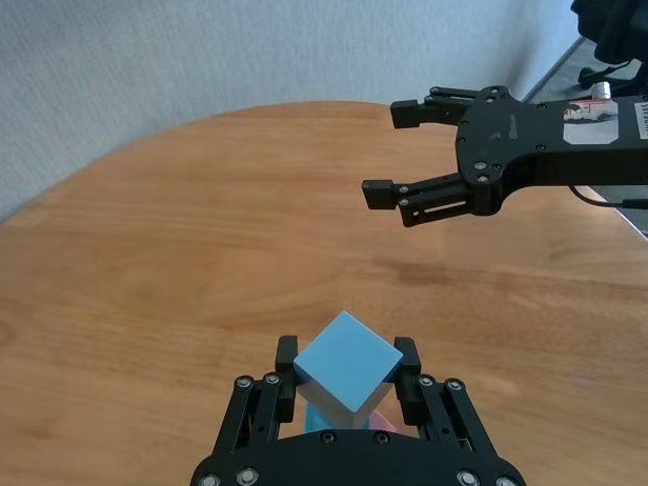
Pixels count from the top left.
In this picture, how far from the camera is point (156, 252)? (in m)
0.354 m
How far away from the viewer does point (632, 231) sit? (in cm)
31.7 cm
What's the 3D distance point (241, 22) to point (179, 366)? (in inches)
17.4 in
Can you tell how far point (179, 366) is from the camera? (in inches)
11.0 in
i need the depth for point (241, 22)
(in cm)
52.7 cm
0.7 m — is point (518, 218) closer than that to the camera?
yes
